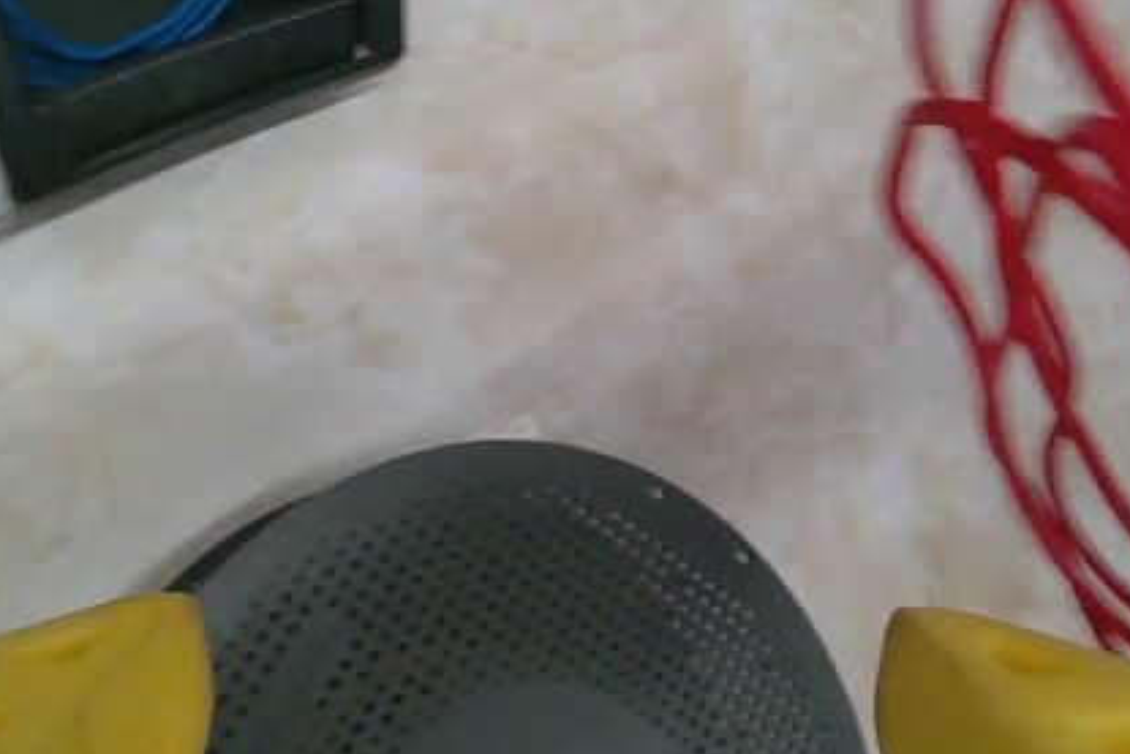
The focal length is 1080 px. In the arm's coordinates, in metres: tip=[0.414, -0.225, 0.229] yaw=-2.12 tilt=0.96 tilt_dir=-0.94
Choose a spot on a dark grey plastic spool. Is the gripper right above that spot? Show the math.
Dark grey plastic spool: pixel (526, 613)
Spot straight below the gripper: (142, 695)
Gap right in the picture ~ 0.071 m
Gap up in the picture ~ 0.018 m
Picture right, in the arm's axes = (cos(yaw), sin(yaw)) = (cos(-2.12), sin(-2.12)) = (-0.522, -0.853)
Picture up, in the arm's axes = (-sin(yaw), cos(yaw)) = (0.853, -0.522)
Move = gap right * picture right + gap up * picture up = 0.071 * (-0.522, -0.853) + 0.018 * (0.853, -0.522) = (-0.022, -0.070) m
Target = tip + move = (0.414, -0.225) + (-0.022, -0.070) = (0.392, -0.295) m
Distance to move = sqrt((-0.022)**2 + (-0.070)**2) = 0.073 m
Lined up (within 0.02 m)? 0.073 >= 0.02, so no
